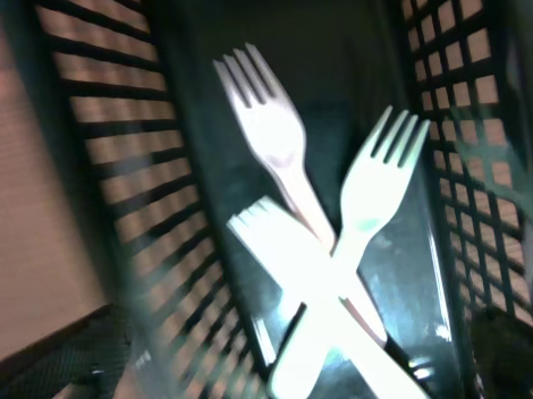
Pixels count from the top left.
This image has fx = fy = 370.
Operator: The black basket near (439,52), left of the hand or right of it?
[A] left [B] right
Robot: [B]
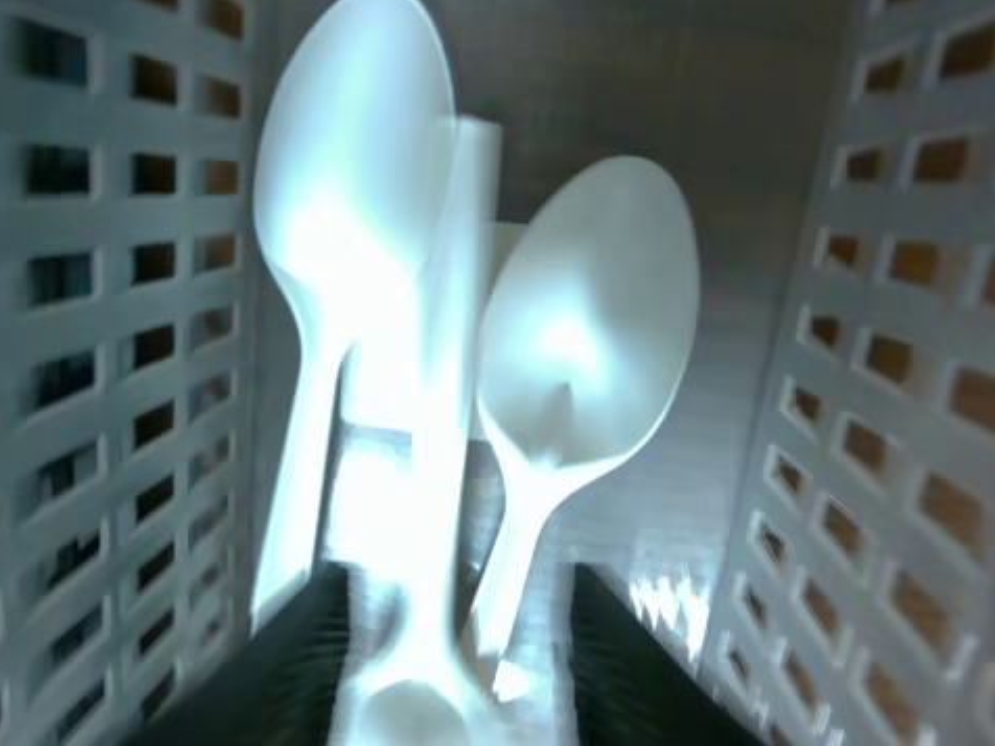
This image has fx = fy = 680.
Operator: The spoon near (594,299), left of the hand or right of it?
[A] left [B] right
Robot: [B]
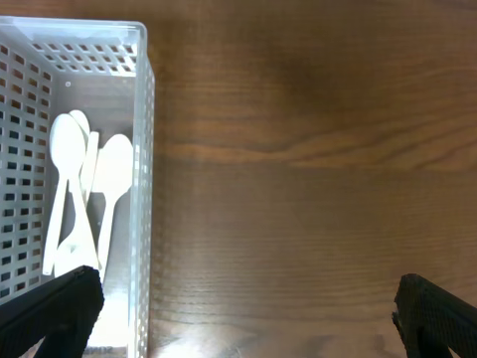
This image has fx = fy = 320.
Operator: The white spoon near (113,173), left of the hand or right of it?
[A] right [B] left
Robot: [B]
